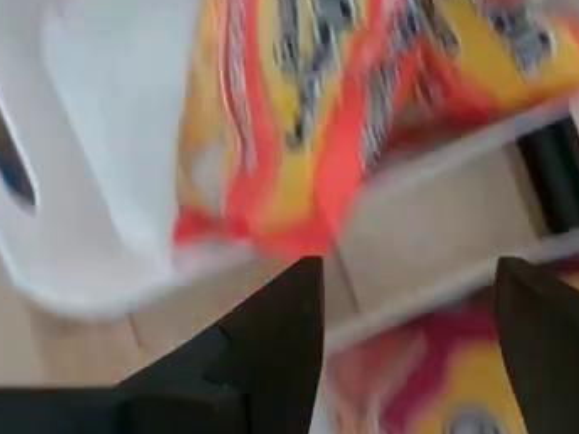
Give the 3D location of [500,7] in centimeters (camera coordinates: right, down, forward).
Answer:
(6.3, -6.3, 15.2)

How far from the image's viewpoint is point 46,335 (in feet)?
0.785

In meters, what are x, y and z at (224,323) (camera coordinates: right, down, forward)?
(-0.009, 0.015, 0.077)

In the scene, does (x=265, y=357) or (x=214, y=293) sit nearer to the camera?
(x=265, y=357)

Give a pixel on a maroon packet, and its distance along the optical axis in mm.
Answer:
[488, 386], 150 mm

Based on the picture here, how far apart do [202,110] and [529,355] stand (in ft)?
0.473

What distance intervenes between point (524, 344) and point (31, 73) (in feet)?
0.684

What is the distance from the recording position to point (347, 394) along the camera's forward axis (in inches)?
8.03

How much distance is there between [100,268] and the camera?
170 mm

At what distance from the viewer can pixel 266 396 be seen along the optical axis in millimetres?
67

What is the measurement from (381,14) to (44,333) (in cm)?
18.7

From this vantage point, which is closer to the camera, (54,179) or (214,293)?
(54,179)

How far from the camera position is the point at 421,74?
16.8 cm

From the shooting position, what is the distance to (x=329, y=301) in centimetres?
23.5

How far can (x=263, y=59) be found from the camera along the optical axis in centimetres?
17.2

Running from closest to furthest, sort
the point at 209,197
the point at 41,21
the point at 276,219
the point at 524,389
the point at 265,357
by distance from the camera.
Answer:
the point at 265,357
the point at 524,389
the point at 276,219
the point at 209,197
the point at 41,21

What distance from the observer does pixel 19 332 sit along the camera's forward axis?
0.785 ft

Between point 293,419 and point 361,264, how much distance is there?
0.159 m
